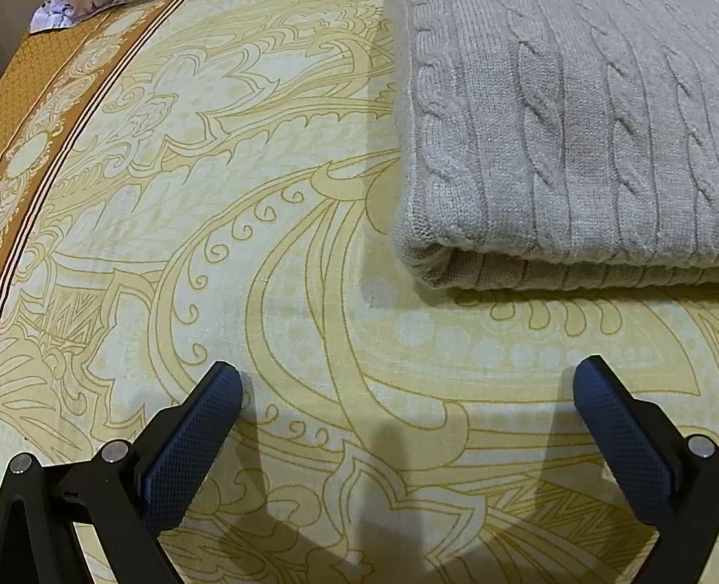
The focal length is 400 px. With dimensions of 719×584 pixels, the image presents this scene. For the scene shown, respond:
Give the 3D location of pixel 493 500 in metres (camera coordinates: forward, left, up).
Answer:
(0.092, -0.033, -0.057)

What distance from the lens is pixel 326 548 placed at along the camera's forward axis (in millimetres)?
92

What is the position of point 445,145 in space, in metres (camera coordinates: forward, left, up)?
(0.085, -0.019, 0.033)

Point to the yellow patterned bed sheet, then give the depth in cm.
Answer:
(214, 232), 13.1 cm

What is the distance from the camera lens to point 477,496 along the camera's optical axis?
9.3 centimetres

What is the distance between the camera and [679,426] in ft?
0.291

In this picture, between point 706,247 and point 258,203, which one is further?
point 258,203

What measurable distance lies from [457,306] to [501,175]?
43mm

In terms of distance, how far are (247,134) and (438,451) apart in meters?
0.135

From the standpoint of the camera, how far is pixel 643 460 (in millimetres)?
61

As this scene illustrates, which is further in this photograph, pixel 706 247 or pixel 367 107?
pixel 367 107

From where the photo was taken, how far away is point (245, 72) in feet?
0.557

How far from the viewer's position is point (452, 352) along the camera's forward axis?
0.108 meters

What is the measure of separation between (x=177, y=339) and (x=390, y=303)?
68 mm

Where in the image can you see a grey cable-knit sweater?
[616, 140]

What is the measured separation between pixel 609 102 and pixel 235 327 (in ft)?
0.410

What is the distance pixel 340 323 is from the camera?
115mm

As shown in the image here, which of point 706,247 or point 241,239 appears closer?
point 706,247

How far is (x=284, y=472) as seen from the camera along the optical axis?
10.1cm
